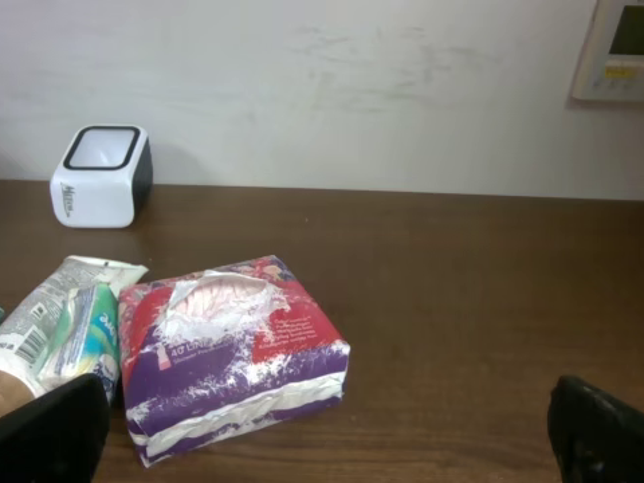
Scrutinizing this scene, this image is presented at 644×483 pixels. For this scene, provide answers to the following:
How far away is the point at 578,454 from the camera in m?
0.083

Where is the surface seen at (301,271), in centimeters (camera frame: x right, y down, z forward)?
(-2.1, 3.1, 44.5)

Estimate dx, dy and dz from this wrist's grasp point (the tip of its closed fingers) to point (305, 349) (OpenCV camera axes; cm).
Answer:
(-1.0, 3.1, 17.1)

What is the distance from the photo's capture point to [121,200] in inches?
19.35

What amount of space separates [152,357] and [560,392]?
0.225 m

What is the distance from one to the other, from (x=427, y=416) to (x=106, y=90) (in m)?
0.546

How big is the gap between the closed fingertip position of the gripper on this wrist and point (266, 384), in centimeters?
17.0

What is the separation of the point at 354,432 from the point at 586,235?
0.428 m

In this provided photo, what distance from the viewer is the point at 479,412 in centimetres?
30.0

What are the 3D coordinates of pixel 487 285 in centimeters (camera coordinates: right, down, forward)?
(16.7, 4.4, 43.7)

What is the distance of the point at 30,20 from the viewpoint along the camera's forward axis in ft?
1.717

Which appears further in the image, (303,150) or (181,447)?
(303,150)

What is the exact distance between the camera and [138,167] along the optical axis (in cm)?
52.2

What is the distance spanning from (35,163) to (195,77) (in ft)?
0.886

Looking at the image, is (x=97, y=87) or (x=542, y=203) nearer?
(x=97, y=87)

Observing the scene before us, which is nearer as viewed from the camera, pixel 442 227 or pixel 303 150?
pixel 442 227

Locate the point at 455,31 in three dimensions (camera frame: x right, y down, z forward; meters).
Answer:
(0.165, -0.260, 0.535)

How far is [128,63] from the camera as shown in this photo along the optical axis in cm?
55.0

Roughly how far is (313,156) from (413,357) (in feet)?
1.155

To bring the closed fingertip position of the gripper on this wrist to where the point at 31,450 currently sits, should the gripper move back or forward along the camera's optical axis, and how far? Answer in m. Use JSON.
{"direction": "back", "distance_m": 0.022}

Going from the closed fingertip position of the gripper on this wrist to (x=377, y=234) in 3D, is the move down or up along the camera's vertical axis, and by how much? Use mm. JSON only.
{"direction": "up", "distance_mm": 43}

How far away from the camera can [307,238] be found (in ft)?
1.668

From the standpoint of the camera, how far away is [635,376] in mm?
337

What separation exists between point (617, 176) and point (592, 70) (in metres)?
0.171

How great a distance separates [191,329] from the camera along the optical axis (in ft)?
0.888

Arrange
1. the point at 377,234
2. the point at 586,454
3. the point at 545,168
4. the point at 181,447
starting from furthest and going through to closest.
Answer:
the point at 545,168 → the point at 377,234 → the point at 181,447 → the point at 586,454

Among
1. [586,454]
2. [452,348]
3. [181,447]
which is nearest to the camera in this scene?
[586,454]
